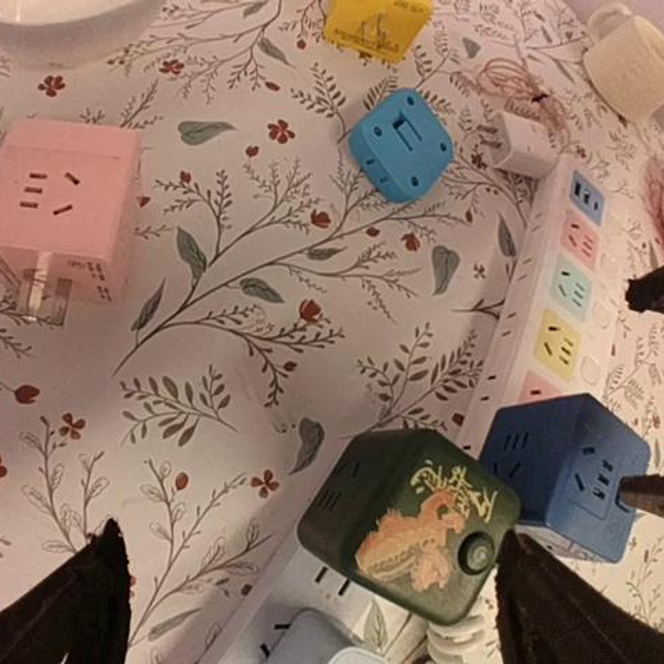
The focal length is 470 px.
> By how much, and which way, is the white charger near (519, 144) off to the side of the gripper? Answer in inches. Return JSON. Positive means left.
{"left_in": -5.5}
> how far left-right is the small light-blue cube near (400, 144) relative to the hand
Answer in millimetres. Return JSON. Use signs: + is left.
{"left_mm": -50}
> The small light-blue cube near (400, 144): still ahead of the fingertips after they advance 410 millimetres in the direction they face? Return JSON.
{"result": false}
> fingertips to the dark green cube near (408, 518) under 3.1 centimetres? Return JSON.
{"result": false}
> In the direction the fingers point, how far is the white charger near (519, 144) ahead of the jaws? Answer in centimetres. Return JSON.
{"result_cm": 25.0}
